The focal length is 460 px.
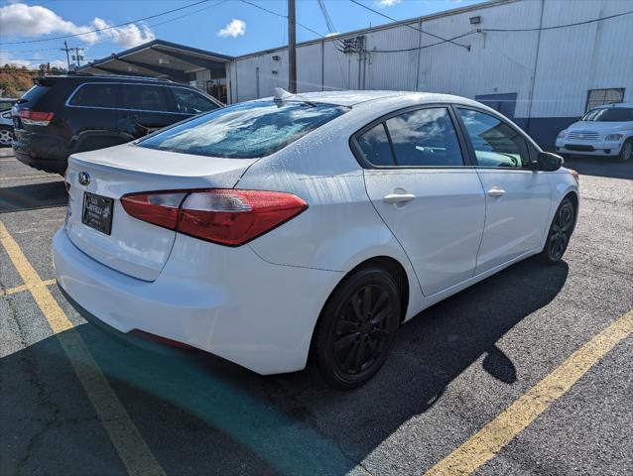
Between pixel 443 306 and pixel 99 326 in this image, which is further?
pixel 443 306

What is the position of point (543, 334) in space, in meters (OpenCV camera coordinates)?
(1.55, 0.66, 3.15)

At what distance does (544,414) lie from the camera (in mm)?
2346

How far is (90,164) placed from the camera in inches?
93.2

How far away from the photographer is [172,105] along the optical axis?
25.5 feet

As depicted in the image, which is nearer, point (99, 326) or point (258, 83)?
point (99, 326)

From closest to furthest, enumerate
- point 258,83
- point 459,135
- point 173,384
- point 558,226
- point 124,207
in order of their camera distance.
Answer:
point 124,207, point 173,384, point 459,135, point 558,226, point 258,83

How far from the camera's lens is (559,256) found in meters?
4.55

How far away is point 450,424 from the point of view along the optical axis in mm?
2268

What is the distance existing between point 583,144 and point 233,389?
47.0ft

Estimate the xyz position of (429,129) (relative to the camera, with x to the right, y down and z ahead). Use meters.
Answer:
(0.73, -0.70, 2.97)

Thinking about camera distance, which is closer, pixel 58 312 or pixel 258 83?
pixel 58 312

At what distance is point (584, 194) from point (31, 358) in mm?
8787

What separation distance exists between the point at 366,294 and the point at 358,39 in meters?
26.2

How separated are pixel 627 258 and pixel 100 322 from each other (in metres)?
4.89

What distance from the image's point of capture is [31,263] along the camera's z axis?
428 cm

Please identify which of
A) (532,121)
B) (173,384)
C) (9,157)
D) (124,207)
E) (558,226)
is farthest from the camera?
(532,121)

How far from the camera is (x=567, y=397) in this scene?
248 cm

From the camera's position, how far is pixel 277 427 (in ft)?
7.29

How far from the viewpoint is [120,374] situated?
2607 mm

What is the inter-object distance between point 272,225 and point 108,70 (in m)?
44.4

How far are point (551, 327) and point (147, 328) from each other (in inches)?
107

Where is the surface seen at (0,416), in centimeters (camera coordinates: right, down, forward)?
(-153, 87, 222)
